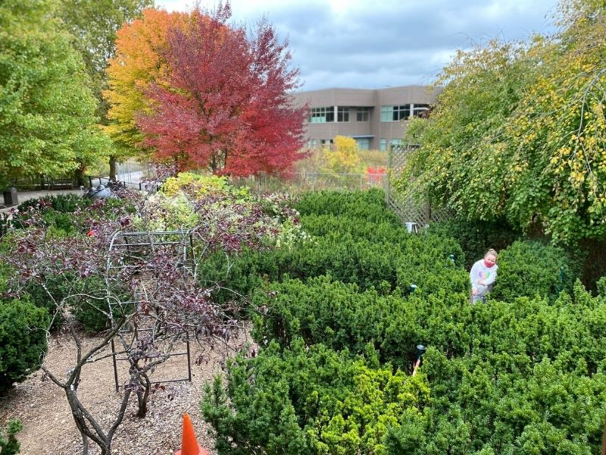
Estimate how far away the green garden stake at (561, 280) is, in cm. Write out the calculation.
Endpoints: (562, 266), (560, 292)
Physical size ≈ 39.3 cm
Size in pixels = √((562 − 560)² + (292 − 266)²) = 26 px
Focal length ≈ 420 px
Distance = focal length × physical size ÷ size in pixels = 420 × 39.3 ÷ 26 = 634.8 cm
